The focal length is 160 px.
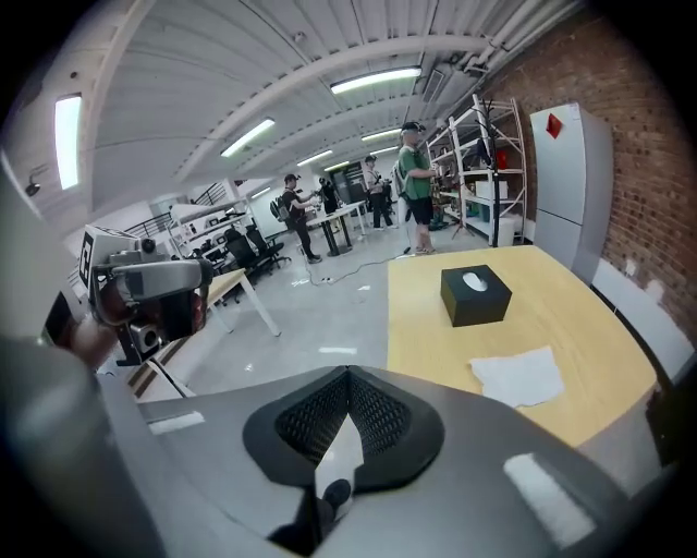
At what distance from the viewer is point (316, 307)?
183.5cm

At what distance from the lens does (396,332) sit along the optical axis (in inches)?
12.89

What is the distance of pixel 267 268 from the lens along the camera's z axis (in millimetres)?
3660

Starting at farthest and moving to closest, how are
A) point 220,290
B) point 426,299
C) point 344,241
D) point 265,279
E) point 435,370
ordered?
point 344,241, point 265,279, point 220,290, point 426,299, point 435,370

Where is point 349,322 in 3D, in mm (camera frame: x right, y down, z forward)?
(-6, 350, 1488)

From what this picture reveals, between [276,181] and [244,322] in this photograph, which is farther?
[276,181]

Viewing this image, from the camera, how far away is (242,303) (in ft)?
8.256

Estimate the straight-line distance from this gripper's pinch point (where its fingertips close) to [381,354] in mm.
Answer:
1112

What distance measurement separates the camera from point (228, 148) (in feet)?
6.321

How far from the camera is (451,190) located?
123.45 inches

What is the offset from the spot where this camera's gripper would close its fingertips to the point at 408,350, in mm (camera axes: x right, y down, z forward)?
(118, 71, 180)

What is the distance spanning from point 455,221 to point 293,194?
10.715 feet

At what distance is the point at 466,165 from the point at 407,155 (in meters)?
1.759

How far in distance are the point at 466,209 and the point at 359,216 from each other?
2299mm

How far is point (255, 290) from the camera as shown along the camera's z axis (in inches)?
111.82

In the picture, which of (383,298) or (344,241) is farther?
(344,241)

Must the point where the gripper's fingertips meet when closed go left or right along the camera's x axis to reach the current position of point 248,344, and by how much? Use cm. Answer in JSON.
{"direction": "left", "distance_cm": 108.3}

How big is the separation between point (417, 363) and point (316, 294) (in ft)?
6.272

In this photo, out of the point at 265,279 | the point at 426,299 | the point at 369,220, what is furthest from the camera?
the point at 369,220

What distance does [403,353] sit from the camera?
284 millimetres

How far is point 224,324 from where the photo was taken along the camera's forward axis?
179.7 centimetres

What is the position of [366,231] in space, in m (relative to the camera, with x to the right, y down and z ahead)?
(0.433, -1.356, 4.141)

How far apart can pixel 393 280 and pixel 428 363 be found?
0.922 ft

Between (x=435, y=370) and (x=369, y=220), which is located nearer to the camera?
(x=435, y=370)

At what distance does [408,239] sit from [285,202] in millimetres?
2269

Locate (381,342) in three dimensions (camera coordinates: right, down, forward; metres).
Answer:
(0.240, 0.442, 1.188)

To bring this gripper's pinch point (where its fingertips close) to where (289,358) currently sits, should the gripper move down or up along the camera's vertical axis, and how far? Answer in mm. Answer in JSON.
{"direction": "down", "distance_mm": 579}
